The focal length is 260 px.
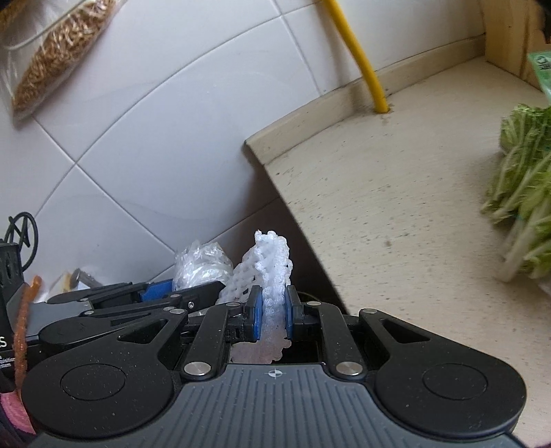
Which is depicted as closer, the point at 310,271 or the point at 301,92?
the point at 301,92

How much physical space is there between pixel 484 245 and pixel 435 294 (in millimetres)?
62

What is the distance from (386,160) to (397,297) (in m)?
0.16

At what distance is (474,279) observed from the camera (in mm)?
152

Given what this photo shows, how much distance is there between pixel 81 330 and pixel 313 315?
0.14 meters

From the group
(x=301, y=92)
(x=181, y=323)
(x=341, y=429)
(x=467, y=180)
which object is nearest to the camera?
(x=341, y=429)

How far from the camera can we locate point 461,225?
0.591 feet

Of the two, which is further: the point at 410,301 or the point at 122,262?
the point at 122,262

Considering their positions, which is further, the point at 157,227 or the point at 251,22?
the point at 157,227

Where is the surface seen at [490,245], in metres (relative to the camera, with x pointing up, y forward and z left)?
(-0.008, 0.157, -0.172)

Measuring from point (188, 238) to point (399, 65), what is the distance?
45.6 centimetres

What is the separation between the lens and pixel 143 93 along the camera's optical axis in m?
0.26

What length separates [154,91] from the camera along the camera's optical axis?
0.851 feet

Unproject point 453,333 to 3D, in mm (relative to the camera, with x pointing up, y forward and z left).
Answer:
(-68, 140, -122)

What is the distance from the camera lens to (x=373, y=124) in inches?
12.14

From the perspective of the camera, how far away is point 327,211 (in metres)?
0.26

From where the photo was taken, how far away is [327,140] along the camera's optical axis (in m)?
0.33

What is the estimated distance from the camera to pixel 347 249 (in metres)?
0.22

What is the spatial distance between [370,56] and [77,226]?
532 millimetres

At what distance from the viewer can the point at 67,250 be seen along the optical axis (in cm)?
33.6

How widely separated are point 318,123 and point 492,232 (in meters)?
0.27

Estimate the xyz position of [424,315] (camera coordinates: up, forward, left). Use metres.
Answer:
(-0.057, 0.159, -0.105)

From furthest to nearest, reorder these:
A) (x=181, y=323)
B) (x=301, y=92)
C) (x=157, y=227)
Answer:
1. (x=157, y=227)
2. (x=301, y=92)
3. (x=181, y=323)
